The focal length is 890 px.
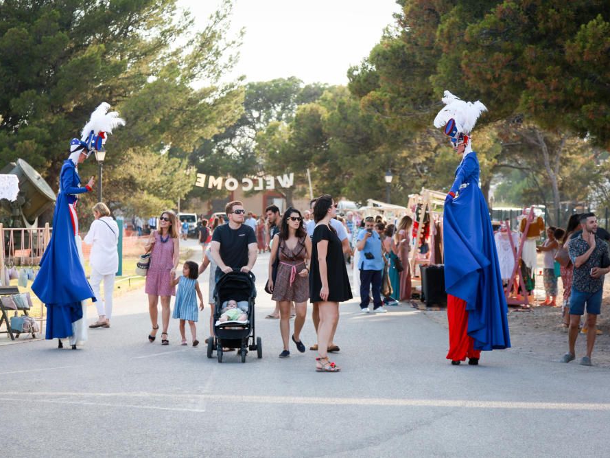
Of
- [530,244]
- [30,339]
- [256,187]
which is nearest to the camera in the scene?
[30,339]

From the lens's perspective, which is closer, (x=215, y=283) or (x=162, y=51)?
(x=215, y=283)

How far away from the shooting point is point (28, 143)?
2832 centimetres

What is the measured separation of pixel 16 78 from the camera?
3013 cm

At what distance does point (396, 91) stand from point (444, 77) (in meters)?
3.47

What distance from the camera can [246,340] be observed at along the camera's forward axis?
10.5 m

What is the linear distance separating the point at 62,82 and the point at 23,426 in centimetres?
2457

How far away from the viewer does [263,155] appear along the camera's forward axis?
239 ft

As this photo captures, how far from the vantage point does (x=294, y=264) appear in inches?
435

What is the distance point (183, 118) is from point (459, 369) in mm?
26234

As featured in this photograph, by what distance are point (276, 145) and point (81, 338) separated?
165 feet

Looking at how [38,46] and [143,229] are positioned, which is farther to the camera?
[143,229]

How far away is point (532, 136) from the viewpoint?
148 feet

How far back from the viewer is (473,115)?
1108 centimetres

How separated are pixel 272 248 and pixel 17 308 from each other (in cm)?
413

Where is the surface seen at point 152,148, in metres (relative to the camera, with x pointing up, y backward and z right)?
(3.58, -39.61, -6.80)

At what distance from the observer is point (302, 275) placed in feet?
35.5

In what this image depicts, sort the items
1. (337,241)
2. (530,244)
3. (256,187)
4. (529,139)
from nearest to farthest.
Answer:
(337,241) < (530,244) < (529,139) < (256,187)

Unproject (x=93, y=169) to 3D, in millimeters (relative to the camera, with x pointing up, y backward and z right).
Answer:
(2169, -32229, -7678)

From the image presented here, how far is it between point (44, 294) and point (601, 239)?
7.03 m

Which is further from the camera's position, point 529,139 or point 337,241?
point 529,139

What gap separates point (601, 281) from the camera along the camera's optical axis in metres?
10.6

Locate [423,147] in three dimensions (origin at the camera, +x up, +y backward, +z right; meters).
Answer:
(4.31, -47.45, 6.29)
